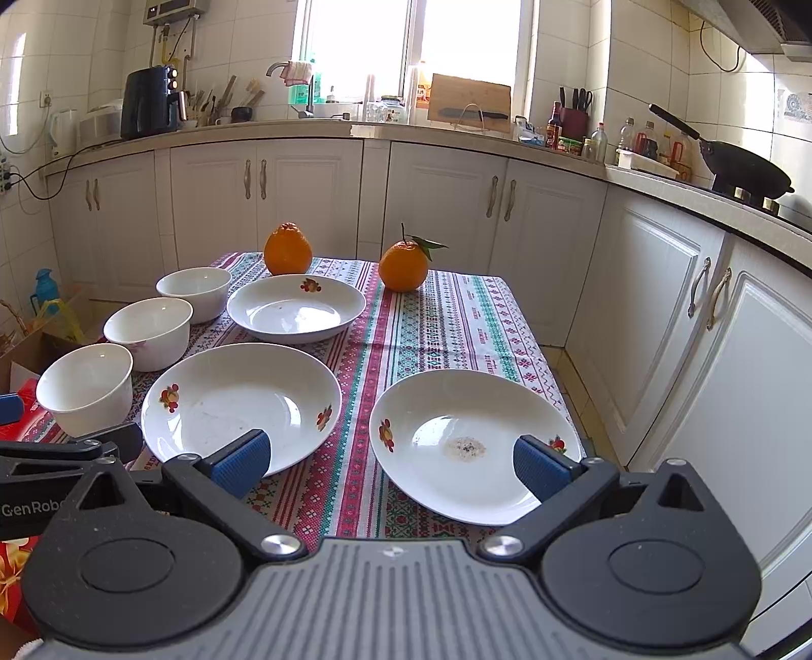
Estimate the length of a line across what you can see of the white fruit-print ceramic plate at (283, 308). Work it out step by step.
Real span ≈ 17.8 cm
Edges: (227, 309), (363, 309)
Span in pixels = 363 - 227 = 136 px
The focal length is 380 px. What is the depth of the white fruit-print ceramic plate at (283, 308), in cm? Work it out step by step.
Depth = focal length · real span / span in pixels = 380 · 17.8 / 136 = 49.7 cm
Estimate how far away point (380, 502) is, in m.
0.269
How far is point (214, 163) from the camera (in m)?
1.125
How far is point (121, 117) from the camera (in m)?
1.005
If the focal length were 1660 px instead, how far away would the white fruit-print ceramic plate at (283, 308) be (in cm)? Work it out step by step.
Depth = focal length · real span / span in pixels = 1660 · 17.8 / 136 = 217.3 cm
